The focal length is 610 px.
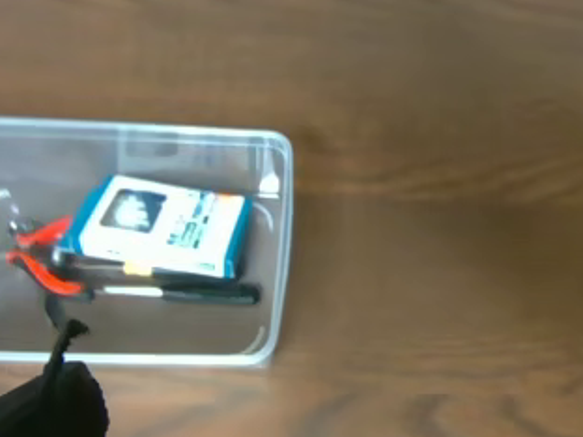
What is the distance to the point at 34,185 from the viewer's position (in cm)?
59.8

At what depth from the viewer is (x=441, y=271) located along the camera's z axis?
54.2cm

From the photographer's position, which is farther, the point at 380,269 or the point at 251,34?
the point at 251,34

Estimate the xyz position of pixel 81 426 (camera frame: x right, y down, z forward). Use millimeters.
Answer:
(-31, 31, 98)

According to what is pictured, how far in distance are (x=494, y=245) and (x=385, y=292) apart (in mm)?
112

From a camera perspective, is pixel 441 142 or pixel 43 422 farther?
pixel 441 142

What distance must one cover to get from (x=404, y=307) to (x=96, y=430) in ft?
1.479

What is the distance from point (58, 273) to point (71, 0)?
31.1cm

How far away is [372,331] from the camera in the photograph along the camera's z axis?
52.6cm

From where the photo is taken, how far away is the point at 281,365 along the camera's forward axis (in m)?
0.522

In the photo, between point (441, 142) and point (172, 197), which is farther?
point (441, 142)

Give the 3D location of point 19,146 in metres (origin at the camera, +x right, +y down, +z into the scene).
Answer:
(-0.213, -0.058, 0.519)

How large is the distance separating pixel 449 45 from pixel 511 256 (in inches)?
9.68

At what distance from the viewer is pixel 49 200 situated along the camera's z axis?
1.939 feet

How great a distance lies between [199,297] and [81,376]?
0.448 meters

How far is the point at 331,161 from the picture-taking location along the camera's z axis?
1.941 ft

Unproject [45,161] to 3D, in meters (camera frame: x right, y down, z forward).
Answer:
(-0.201, -0.049, 0.541)

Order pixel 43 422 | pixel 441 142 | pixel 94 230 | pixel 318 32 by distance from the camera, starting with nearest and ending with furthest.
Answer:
pixel 43 422 < pixel 94 230 < pixel 441 142 < pixel 318 32

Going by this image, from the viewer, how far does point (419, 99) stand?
61.3 centimetres

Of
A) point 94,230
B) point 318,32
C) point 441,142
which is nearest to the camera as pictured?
point 94,230

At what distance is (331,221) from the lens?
1.862 feet

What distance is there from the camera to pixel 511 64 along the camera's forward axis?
62.3cm

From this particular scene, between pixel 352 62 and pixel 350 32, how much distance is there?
0.040 m
